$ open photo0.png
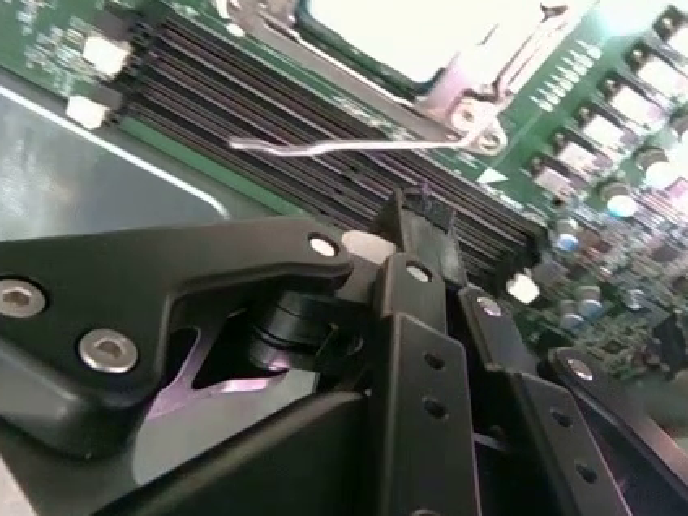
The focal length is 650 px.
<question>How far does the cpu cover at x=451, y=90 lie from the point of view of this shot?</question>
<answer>17.7 centimetres</answer>
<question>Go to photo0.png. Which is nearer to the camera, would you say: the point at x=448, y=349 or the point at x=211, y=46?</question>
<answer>The point at x=448, y=349</answer>
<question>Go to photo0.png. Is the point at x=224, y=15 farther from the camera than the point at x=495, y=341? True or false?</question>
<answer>True</answer>
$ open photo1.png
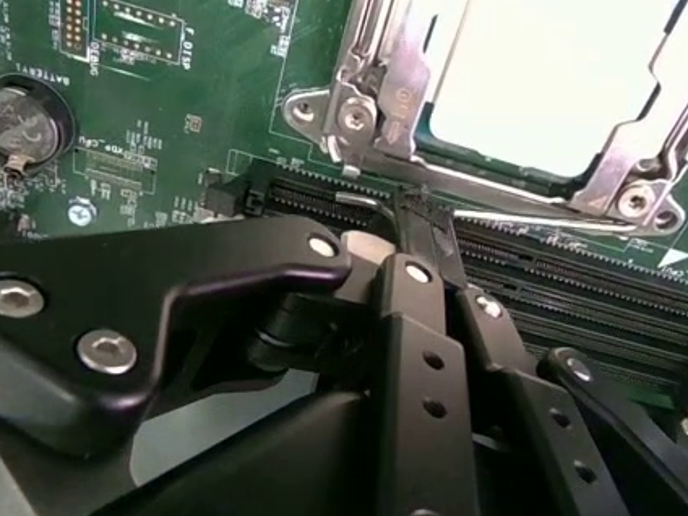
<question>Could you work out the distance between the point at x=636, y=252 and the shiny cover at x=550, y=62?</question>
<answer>6.2 centimetres</answer>
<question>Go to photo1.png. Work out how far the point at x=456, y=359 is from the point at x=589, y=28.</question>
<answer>7.5 centimetres</answer>
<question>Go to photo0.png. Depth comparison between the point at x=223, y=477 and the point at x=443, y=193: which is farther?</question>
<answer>The point at x=443, y=193</answer>
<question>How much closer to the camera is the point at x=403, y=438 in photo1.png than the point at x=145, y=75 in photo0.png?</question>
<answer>11.2 centimetres</answer>
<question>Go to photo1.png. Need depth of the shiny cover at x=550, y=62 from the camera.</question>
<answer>13.2 centimetres</answer>
